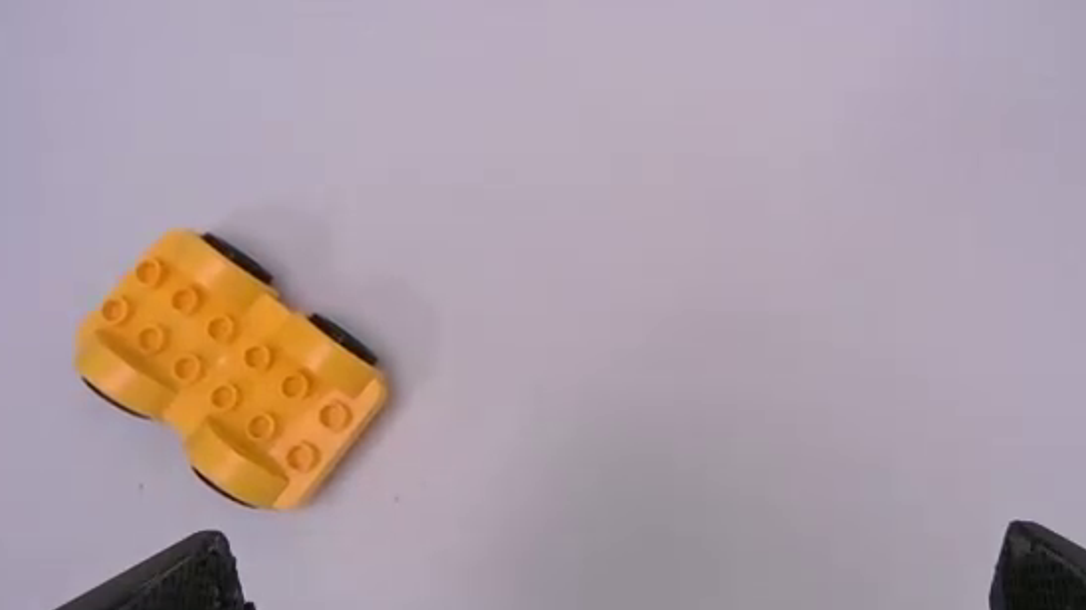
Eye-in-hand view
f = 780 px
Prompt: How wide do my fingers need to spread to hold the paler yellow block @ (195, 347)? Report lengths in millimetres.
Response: 51 millimetres

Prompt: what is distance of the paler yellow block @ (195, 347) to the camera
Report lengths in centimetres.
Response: 25.2 centimetres

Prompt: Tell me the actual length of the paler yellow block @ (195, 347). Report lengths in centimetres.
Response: 9.5 centimetres

